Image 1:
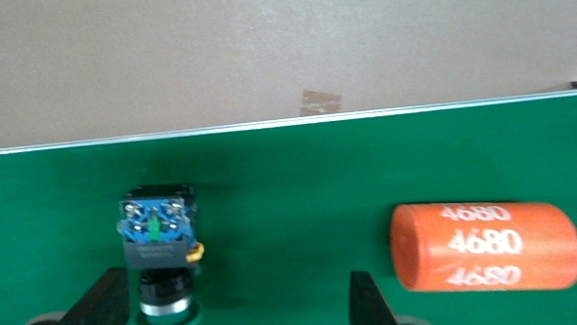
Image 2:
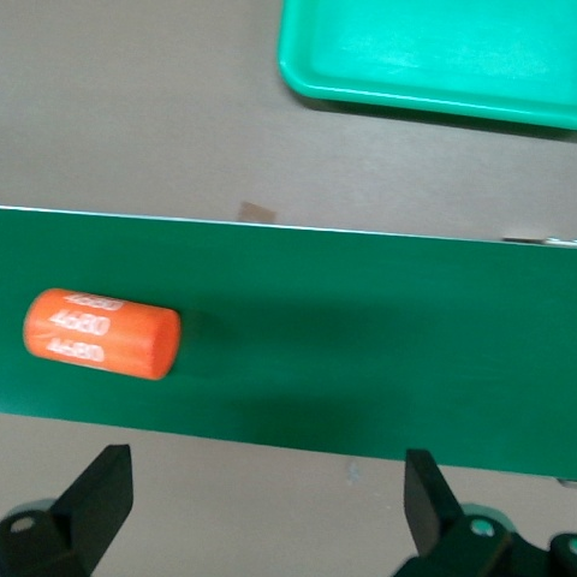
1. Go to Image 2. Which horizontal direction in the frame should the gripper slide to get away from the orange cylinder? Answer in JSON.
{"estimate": "right"}
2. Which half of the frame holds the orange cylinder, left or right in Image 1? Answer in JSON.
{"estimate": "right"}
